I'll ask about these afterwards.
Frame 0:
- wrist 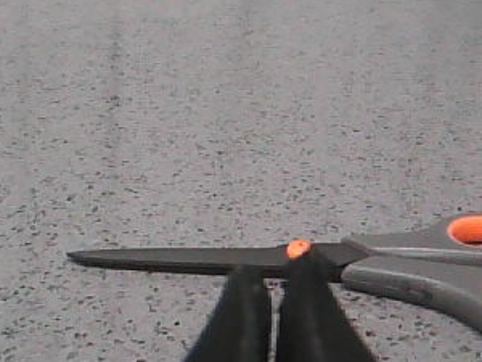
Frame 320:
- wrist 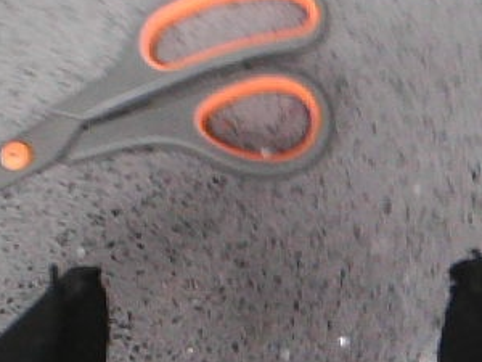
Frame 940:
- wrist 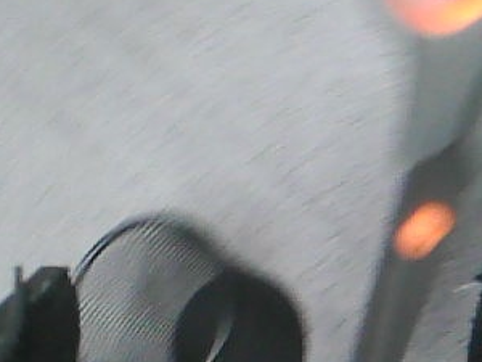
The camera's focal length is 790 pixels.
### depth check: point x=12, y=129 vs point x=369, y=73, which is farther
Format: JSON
{"answer": "point x=12, y=129"}

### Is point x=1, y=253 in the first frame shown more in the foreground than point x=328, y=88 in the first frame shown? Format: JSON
{"answer": true}

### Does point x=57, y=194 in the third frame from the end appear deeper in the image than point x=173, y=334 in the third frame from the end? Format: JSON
{"answer": true}

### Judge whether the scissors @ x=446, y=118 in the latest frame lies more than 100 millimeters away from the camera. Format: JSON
{"answer": true}

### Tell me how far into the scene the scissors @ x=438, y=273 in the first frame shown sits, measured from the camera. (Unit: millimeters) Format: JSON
{"answer_mm": 274}

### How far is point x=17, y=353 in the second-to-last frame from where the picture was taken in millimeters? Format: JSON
{"answer_mm": 91}

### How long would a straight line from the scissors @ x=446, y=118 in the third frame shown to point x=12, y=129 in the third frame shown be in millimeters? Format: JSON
{"answer_mm": 443}

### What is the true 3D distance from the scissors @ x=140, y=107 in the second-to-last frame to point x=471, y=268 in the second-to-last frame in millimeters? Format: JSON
{"answer_mm": 128}

